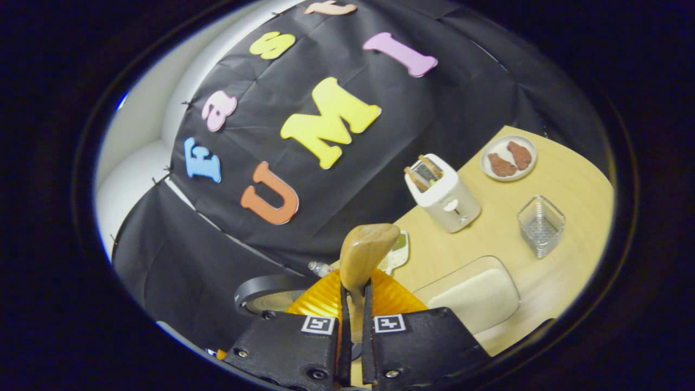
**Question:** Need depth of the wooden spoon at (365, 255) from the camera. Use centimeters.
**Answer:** about 9 centimeters

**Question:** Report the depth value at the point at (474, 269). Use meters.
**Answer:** about 0.29 meters

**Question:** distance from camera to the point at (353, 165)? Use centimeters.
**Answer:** about 70 centimeters

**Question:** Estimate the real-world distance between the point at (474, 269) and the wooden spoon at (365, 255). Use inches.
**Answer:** about 15 inches

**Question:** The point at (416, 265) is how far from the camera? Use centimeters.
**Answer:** about 46 centimeters

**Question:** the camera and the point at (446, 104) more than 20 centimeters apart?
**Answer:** yes

